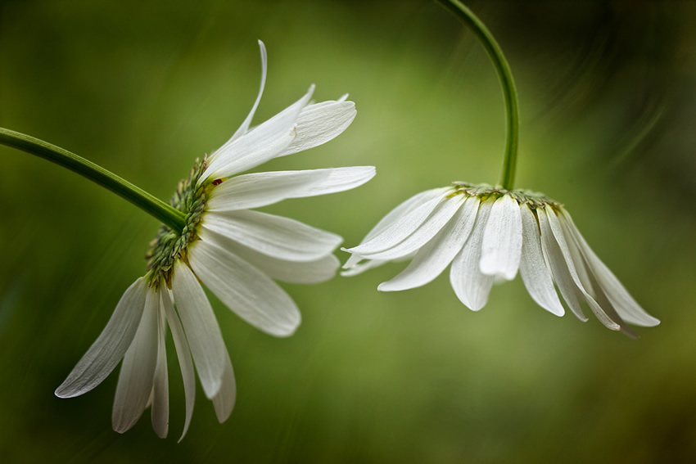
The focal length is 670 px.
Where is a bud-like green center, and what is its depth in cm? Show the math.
Pixel: (172, 237)
Edges: (152, 286), (206, 160)
Apparent size = sqrt((206 - 152)**2 + (286 - 160)**2) = 137 px
Real size ~ 2.0 cm
Distance from the camera = focal length * real size / apparent size = 670 * 2.0 / 137 = 9.8 cm
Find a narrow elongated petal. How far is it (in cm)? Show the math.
Pixel: (285, 186)
Edges: (208, 202), (373, 173)
Apparent size = sqrt((373 - 208)**2 + (202 - 173)**2) = 168 px
Real size ~ 2.2 cm
Distance from the camera = focal length * real size / apparent size = 670 * 2.2 / 168 = 8.8 cm
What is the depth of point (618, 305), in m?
0.11
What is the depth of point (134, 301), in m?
0.10
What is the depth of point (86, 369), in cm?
9.4
